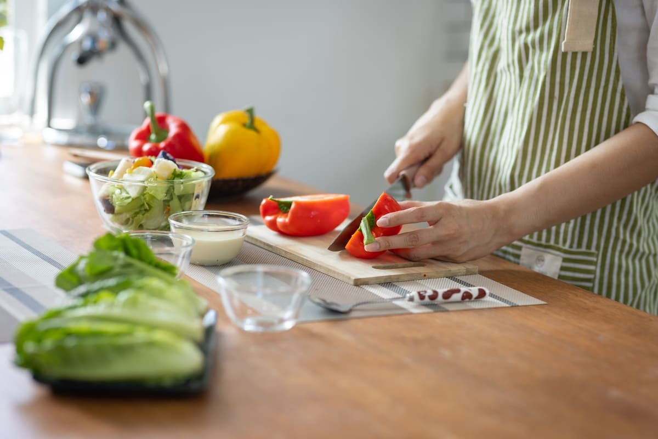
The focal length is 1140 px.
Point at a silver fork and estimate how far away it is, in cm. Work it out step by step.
Pixel: (411, 298)
Edges: (311, 300), (487, 291)
Size in pixels = √((487 - 311)² + (300 - 291)²) = 176 px
True size ≈ 19.4 cm
Distance = focal length · true size / size in pixels = 1140 · 19.4 / 176 = 125.7 cm
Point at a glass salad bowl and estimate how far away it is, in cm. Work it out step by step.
Pixel: (147, 191)
Edges: (93, 197), (209, 184)
Size in pixels = √((209 - 93)² + (197 - 184)²) = 117 px
True size ≈ 14.6 cm
Distance = focal length · true size / size in pixels = 1140 · 14.6 / 117 = 142.3 cm
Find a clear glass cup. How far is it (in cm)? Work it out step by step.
Pixel: (263, 296)
Edges: (220, 293), (306, 297)
Size in pixels = √((306 - 220)² + (297 - 293)²) = 86 px
True size ≈ 8.6 cm
Distance = focal length · true size / size in pixels = 1140 · 8.6 / 86 = 114.0 cm
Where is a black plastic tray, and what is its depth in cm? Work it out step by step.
Pixel: (144, 387)
Edges: (55, 392), (214, 358)
Size in pixels = √((214 - 55)² + (392 - 358)²) = 163 px
True size ≈ 13.9 cm
Distance = focal length · true size / size in pixels = 1140 · 13.9 / 163 = 97.2 cm
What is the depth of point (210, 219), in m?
1.41
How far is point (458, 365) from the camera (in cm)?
108.0
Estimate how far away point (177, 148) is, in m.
1.70
